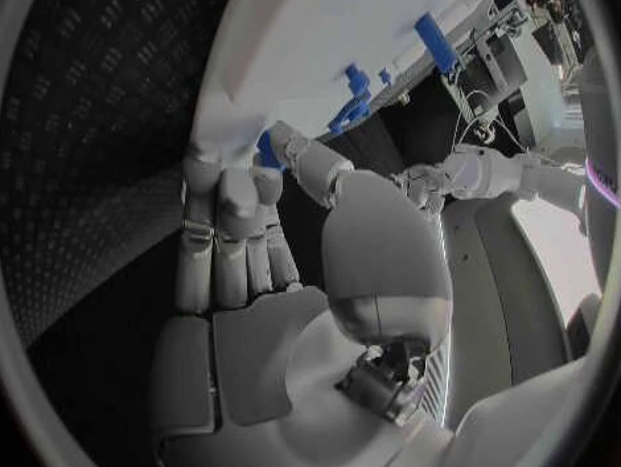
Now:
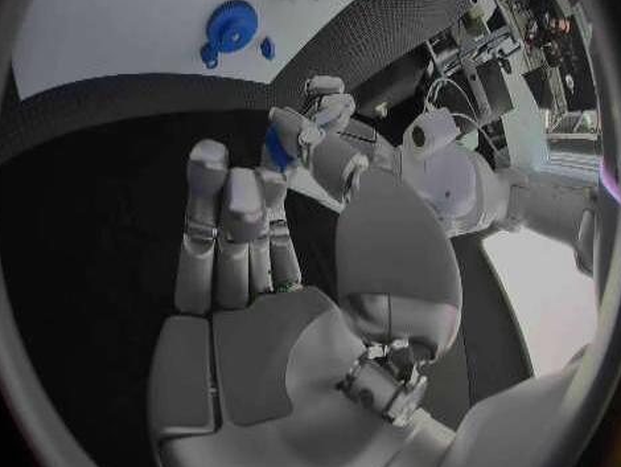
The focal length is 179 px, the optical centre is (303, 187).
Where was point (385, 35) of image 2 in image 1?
[424, 61]
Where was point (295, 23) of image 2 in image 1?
[381, 86]
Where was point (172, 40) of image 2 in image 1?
[317, 124]
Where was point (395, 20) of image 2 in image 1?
hidden
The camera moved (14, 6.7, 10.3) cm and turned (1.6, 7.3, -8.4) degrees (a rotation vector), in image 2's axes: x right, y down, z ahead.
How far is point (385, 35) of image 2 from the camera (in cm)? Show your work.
Match in image 1: (424, 61)
Lens distortion: too large to triangulate
Estimated depth ≈ 34.9 cm
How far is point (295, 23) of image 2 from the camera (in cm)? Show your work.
Match in image 1: (381, 86)
Lens distortion: too large to triangulate
Estimated depth ≈ 21.8 cm
